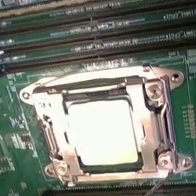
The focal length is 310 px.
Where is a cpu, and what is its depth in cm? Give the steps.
Position in the image: (103, 134)
Edge pixels: (68, 137), (133, 130)
Apparent span = √((133 − 68)² + (137 − 130)²) = 65 px
Real span ≈ 4.3 cm
Depth = focal length × real span / apparent span = 310 × 4.3 / 65 = 20.5 cm
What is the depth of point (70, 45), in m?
0.176
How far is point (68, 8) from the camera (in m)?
0.168
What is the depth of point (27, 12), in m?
0.170
